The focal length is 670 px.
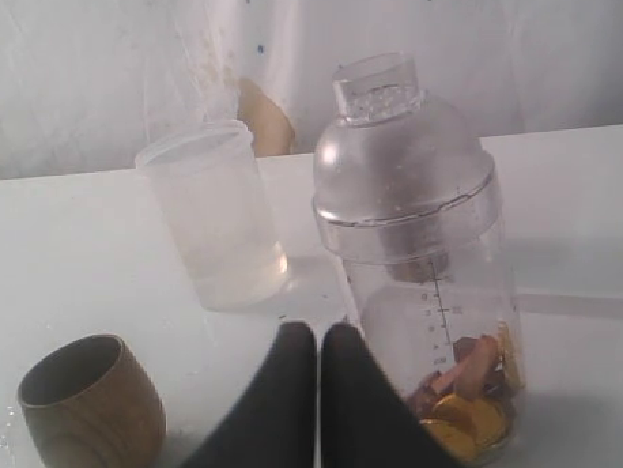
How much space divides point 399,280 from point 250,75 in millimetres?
702

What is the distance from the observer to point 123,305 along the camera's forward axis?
2.143 feet

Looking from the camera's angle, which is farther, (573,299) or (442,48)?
(442,48)

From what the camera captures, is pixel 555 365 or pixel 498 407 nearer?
pixel 498 407

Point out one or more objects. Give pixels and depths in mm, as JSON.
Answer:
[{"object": "measuring cup", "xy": [419, 268], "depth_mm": 299}, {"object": "wooden cup", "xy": [94, 411], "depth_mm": 386}]

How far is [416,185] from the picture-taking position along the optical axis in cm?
28.5

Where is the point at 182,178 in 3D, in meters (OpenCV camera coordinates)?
(-0.100, -0.043, 0.519)

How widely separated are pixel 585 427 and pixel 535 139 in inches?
16.88

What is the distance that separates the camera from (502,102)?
786 mm

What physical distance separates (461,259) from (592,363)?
14.9 cm

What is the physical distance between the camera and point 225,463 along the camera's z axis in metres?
0.07

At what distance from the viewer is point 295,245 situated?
660mm

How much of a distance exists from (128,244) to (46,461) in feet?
1.38

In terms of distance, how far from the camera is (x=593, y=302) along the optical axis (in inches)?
16.96

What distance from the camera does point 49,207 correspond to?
1.05m

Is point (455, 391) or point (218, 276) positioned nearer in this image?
point (455, 391)

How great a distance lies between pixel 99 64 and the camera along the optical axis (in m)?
1.09

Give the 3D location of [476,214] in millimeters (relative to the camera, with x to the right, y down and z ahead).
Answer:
(72, -9, 293)
